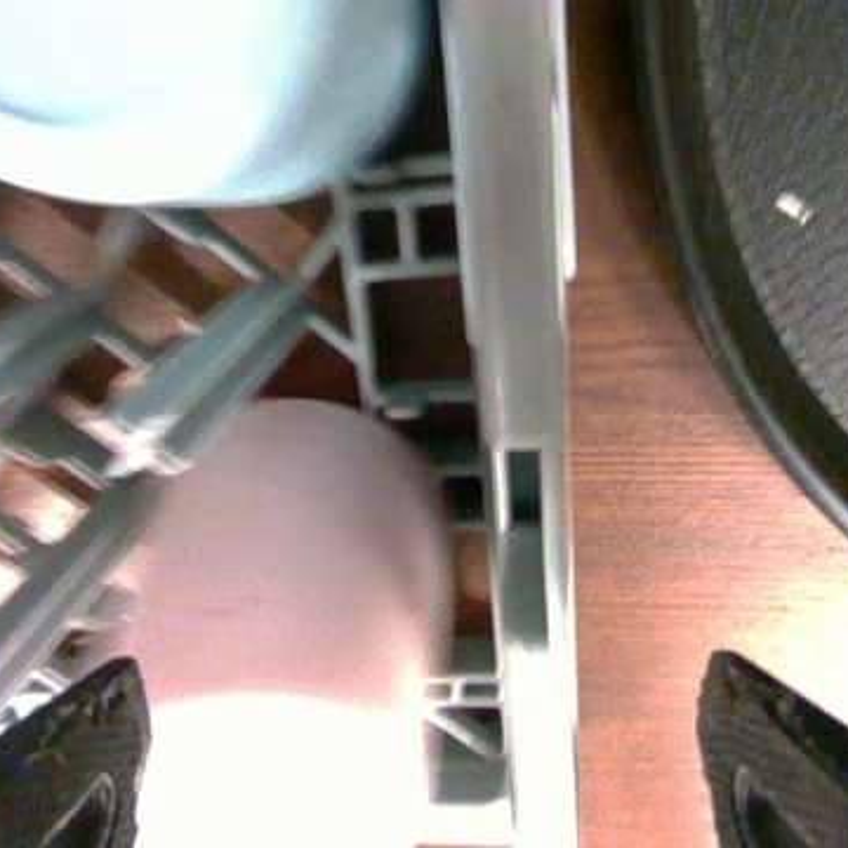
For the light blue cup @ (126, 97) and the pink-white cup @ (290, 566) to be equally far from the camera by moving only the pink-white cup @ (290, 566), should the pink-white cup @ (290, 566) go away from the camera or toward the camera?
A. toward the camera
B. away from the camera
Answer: A.
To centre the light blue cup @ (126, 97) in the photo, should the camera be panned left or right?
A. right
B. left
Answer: B.
